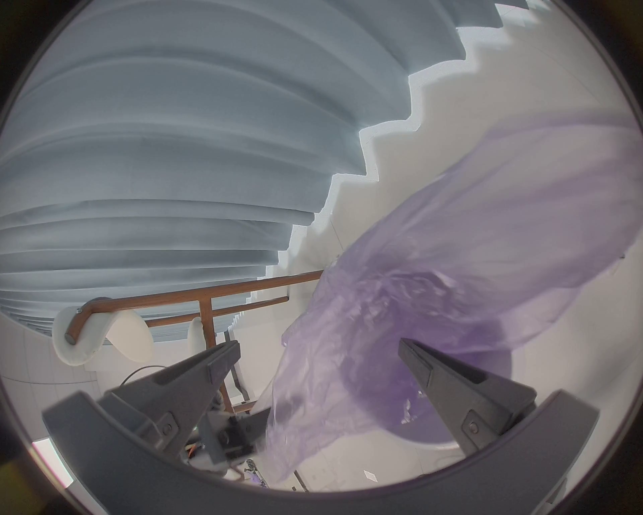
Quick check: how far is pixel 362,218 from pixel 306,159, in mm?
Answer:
214 mm
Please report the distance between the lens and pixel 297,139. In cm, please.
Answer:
27.8 cm
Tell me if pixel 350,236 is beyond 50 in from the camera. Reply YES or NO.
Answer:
NO
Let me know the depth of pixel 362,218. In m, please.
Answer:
0.459 m
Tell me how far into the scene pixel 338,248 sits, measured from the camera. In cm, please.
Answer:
54.2 cm
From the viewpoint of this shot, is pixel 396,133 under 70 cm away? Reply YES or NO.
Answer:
YES
